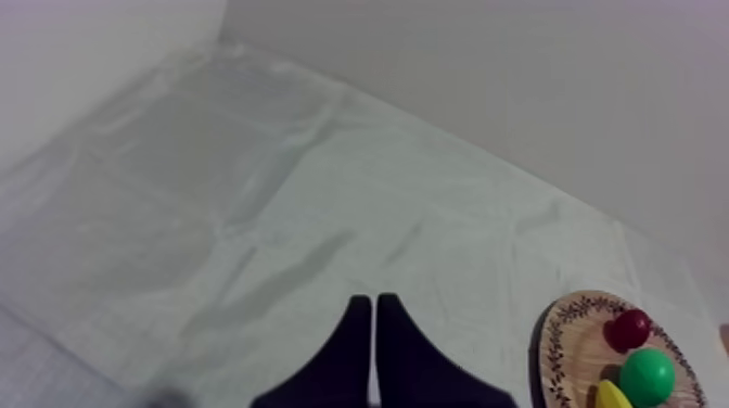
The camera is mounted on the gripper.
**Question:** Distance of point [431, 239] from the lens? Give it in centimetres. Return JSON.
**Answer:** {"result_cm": 45.5}

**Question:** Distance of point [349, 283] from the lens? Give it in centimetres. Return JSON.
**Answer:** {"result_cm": 37.1}

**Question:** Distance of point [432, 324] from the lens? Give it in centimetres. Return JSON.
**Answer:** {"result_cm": 36.5}

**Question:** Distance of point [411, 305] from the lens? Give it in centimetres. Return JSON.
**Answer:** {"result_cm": 37.7}

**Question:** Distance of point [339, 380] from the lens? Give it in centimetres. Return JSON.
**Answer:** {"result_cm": 7.4}

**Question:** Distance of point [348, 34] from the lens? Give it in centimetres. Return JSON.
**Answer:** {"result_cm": 63.1}

